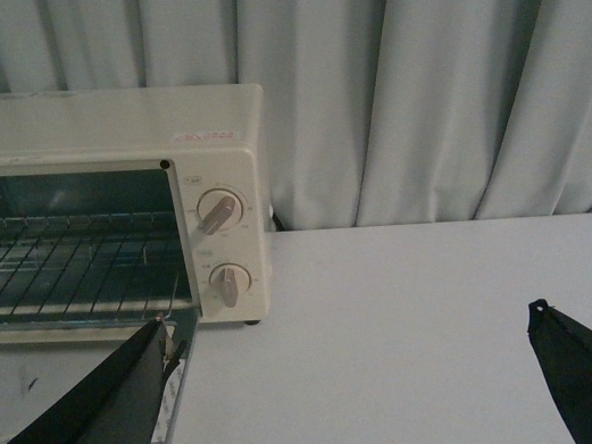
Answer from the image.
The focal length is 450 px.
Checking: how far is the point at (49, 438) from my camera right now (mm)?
66
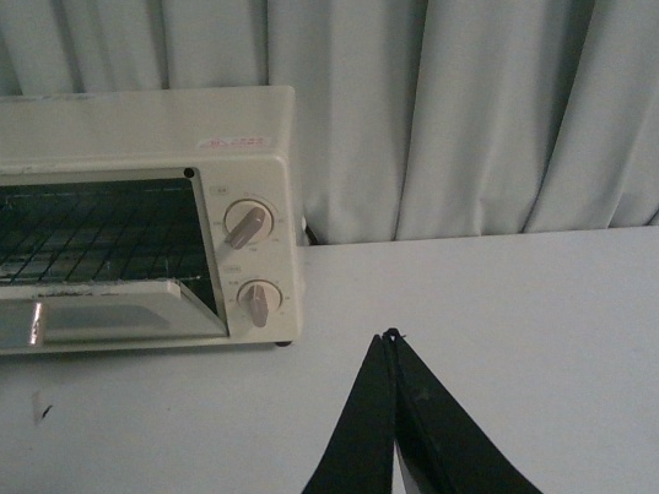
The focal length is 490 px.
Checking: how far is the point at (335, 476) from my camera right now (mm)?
64
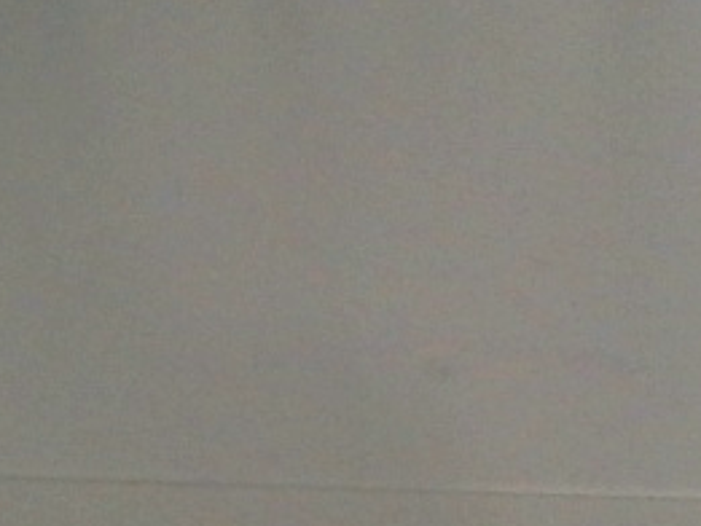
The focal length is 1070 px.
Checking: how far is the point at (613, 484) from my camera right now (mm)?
138
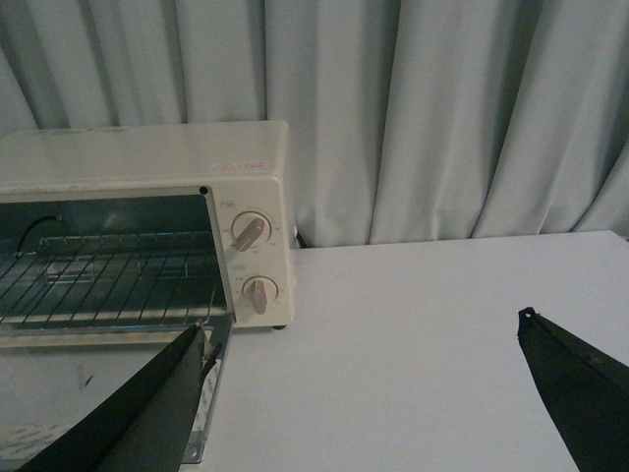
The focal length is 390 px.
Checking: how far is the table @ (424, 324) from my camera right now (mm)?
470
